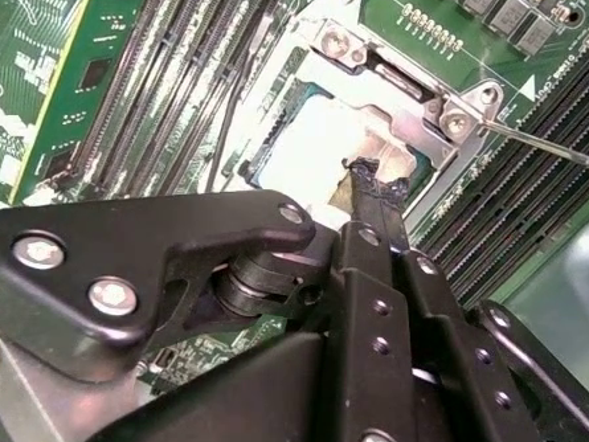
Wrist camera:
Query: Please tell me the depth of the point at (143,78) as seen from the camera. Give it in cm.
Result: 17.1cm
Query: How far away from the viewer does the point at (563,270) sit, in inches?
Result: 7.5in
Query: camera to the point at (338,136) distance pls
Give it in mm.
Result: 172mm
